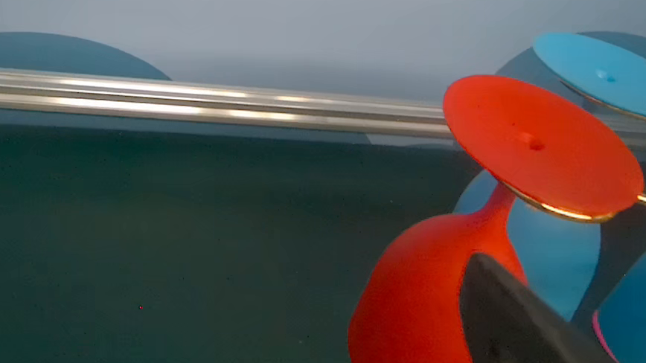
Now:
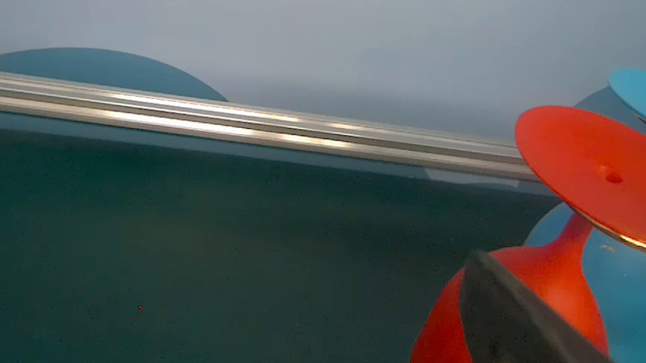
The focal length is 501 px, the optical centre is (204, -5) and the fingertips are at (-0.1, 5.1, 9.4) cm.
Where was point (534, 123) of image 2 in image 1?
[462, 94]
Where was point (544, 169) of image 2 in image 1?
[470, 142]
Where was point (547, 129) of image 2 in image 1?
[473, 99]
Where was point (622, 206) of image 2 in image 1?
[544, 174]
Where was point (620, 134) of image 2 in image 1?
[542, 100]
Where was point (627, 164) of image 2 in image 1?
[548, 130]
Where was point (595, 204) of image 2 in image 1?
[518, 174]
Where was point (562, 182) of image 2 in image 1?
[487, 154]
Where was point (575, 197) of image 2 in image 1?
[500, 168]
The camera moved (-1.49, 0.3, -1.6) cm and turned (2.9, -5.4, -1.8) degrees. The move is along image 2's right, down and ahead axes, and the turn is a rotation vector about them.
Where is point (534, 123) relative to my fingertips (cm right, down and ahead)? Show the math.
In image 1: (462, 94)
Lens distortion: small, but non-square pixels can throw off triangulation
Depth by eye ≈ 23.5 cm
Right of the camera ≈ 15.5 cm
Down from the camera ≈ 5.5 cm
From the fingertips = (right, down, depth) - fingertips = (15.5, 5.5, 23.5) - (-0.1, 5.1, 9.4) = (15.6, 0.4, 14.1) cm
Between the fingers? no
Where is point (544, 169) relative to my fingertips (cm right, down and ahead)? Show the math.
In image 1: (470, 142)
Lens distortion: small, but non-square pixels can throw off triangulation
Depth by eye ≈ 21.0 cm
Right of the camera ≈ 14.3 cm
Down from the camera ≈ 6.7 cm
From the fingertips = (right, down, depth) - fingertips = (14.3, 6.7, 21.0) - (-0.1, 5.1, 9.4) = (14.4, 1.6, 11.6) cm
Between the fingers? no
